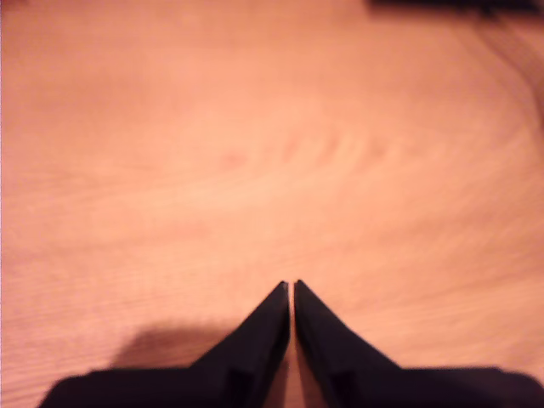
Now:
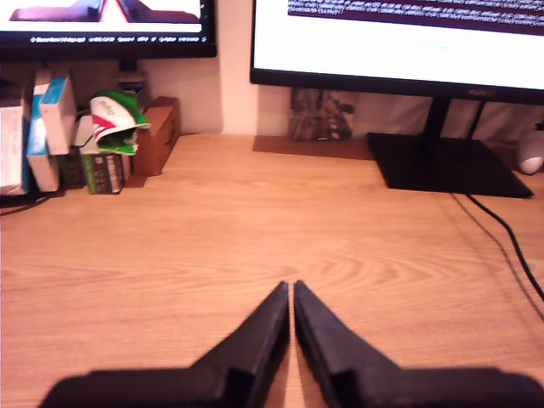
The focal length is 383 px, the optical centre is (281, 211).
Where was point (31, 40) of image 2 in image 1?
out of view
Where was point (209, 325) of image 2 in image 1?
[119, 266]
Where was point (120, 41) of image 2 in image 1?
out of view
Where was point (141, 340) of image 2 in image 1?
[12, 301]
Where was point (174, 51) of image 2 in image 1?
out of view
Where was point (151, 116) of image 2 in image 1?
out of view
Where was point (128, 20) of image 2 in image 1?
out of view
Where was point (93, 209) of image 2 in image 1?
out of view
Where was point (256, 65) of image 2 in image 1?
out of view
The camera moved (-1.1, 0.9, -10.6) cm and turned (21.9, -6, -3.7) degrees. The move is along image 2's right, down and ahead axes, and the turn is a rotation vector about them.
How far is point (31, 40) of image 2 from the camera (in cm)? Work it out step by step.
Same point in image 1: out of view, so can't triangulate
Estimated depth: about 40.7 cm
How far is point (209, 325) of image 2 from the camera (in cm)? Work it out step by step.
Same point in image 1: (119, 266)
Lens distortion: small
Corrected for the turn = (119, 266) rotated by (-21.9, 6, 3.7) degrees = (138, 416)
Shift in y = 416 - 325 = 91 px
Pixels from centre = 416 - 211 = 205 px
Depth = (focal length * move down - pixels from centre * move ahead) / shift = (383 * 0.9 - 205 * (-10.6)) / 91 = (344.7 - (-2173)) / 91 = 2517.7 / 91 = 27.7 cm
